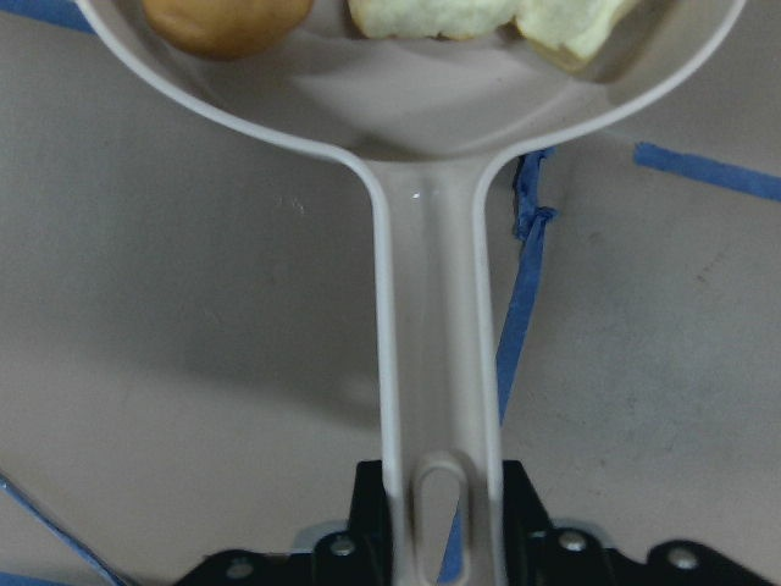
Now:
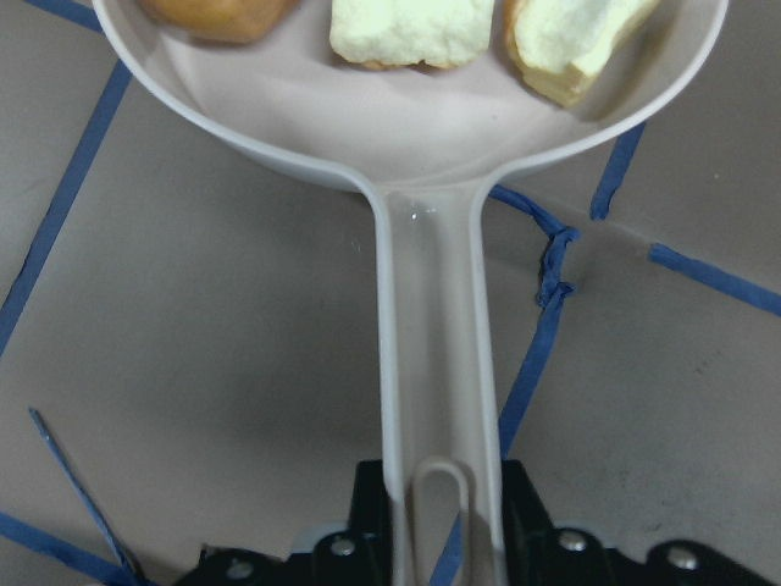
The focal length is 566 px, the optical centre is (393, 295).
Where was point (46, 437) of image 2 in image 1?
[2, 484]
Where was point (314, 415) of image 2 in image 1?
[290, 405]
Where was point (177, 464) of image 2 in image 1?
[153, 484]
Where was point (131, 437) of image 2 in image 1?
[95, 466]
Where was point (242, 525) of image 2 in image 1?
[239, 530]
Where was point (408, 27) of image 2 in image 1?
moved
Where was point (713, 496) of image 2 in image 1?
[725, 406]
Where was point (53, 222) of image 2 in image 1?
out of view
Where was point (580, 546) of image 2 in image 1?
on the gripper
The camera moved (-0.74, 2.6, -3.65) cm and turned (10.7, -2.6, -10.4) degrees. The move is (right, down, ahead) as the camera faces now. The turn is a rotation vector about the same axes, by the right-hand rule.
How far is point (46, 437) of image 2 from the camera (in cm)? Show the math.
Match in image 1: (2, 484)
Lens distortion: small
Without the rotation = (2, 484) rotated by (-10.7, 2.6, 10.4) degrees = (-25, 524)
Disparity in y = 524 - 437 = 87 px
Pixels from centre = 524 - 295 = 229 px
Depth = (focal length * move down - pixels from centre * move ahead) / disparity = (566 * 2.6 - 229 * (-3.65)) / 87 = (1471.6 - (-835.85)) / 87 = 2307.45 / 87 = 26.5 cm
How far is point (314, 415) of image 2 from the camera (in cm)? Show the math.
Match in image 1: (290, 405)
Lens distortion: small
Without the rotation = (290, 405) rotated by (-10.7, 2.6, 10.4) degrees = (283, 499)
Disparity in y = 499 - 415 = 84 px
Pixels from centre = 499 - 295 = 204 px
Depth = (focal length * move down - pixels from centre * move ahead) / disparity = (566 * 2.6 - 204 * (-3.65)) / 84 = (1471.6 - (-744.6)) / 84 = 2216.2 / 84 = 26.4 cm
